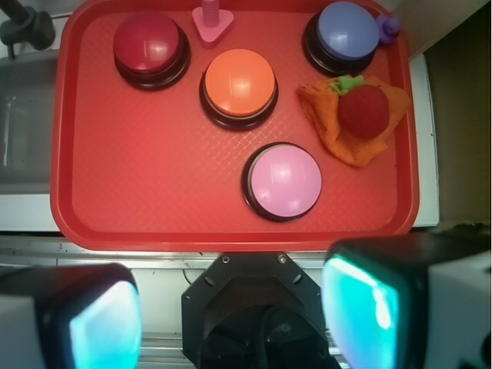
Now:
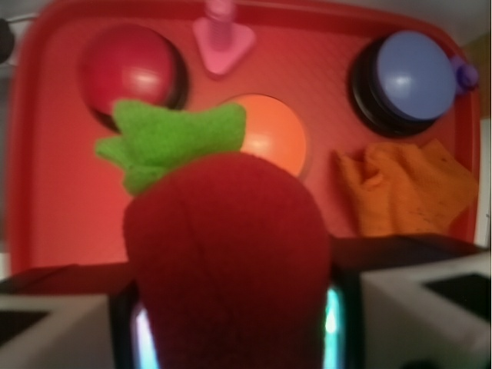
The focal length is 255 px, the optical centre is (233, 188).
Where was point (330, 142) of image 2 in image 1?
[295, 85]
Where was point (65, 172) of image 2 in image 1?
[101, 122]
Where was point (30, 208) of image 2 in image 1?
[73, 150]
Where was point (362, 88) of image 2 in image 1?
[312, 43]
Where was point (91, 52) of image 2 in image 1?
[123, 30]
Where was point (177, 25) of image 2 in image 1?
[178, 14]
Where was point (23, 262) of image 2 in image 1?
[68, 191]
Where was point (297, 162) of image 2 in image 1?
[270, 90]
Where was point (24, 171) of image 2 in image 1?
[70, 121]
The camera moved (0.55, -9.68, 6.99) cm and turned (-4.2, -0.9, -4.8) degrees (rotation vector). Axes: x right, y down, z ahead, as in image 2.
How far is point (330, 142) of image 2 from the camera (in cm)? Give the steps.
Same point in image 1: (295, 85)
Lens distortion: small
Without the rotation = (295, 85) rotated by (4.2, 0.9, 4.8) degrees = (311, 68)
Parallax in y = 68 - 142 = -74 px
Pixels from centre = 68 - 188 = -120 px
Depth = (focal length * move down - pixels from centre * move ahead) / parallax = (255 * (-9.68) - (-120) * 6.99) / (-74) = (-2468.4 - (-838.8)) / (-74) = -1629.6 / (-74) = 22.0 cm
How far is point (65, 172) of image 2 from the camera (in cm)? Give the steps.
Same point in image 1: (101, 122)
Lens distortion: too large to triangulate
Depth: about 21.6 cm
